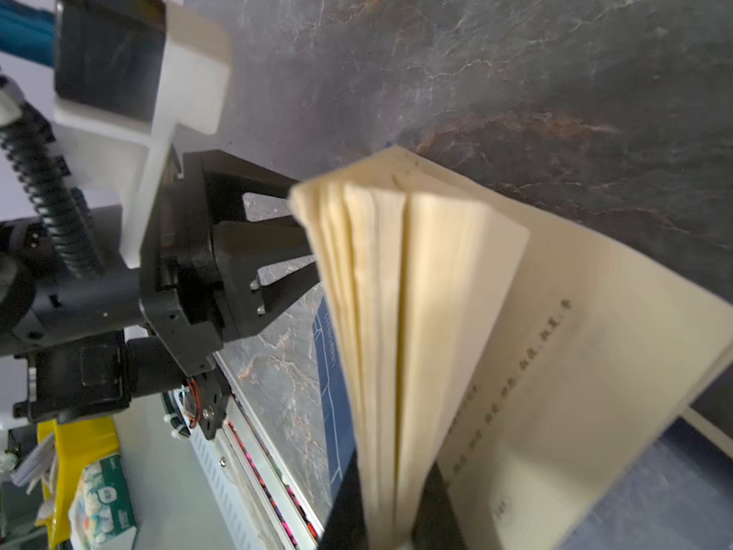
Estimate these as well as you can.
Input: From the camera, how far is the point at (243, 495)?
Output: 37 centimetres.
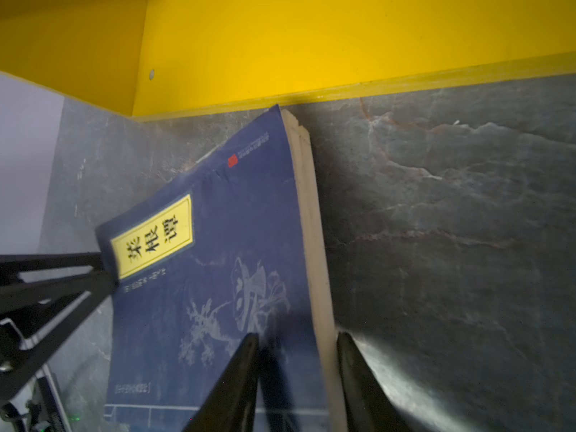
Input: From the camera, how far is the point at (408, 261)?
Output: 11 centimetres.
